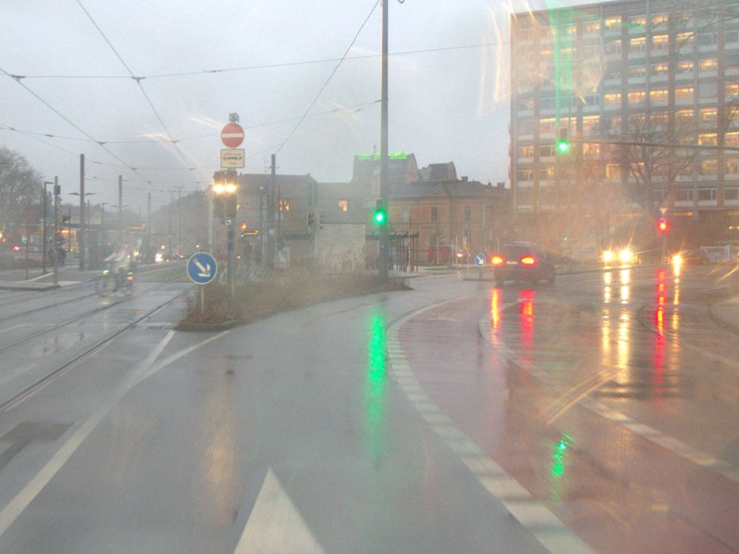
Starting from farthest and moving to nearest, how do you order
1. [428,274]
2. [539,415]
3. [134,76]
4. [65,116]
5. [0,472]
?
[428,274] → [134,76] → [65,116] → [539,415] → [0,472]

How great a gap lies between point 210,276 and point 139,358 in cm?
204

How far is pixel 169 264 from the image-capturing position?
18.5 meters

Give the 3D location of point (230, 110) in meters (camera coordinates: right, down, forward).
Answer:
(-2.74, -3.11, 18.56)

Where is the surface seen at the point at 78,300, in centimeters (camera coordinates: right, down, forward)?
(-558, 44, 1803)

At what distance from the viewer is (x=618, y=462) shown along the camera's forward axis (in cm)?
759

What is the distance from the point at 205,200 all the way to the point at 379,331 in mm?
6471

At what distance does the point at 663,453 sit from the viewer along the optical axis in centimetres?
801

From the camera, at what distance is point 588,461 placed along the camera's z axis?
25.0 ft

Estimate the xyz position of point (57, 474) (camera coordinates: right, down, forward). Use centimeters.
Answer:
(-220, 133, 666)

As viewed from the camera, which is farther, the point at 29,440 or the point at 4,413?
the point at 4,413

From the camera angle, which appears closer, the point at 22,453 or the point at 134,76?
the point at 22,453

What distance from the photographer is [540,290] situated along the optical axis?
150ft

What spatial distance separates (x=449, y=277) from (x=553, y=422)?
3696 cm

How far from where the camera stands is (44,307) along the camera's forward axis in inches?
709

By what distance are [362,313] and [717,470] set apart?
53.1ft

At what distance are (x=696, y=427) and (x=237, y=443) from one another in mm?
10844

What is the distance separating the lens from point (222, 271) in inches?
734

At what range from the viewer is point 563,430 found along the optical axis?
9.07 m

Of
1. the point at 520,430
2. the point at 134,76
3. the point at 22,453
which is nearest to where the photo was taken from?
the point at 22,453

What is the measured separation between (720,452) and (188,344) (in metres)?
12.2

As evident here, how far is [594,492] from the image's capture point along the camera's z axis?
662cm

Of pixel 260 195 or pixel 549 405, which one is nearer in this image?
pixel 549 405
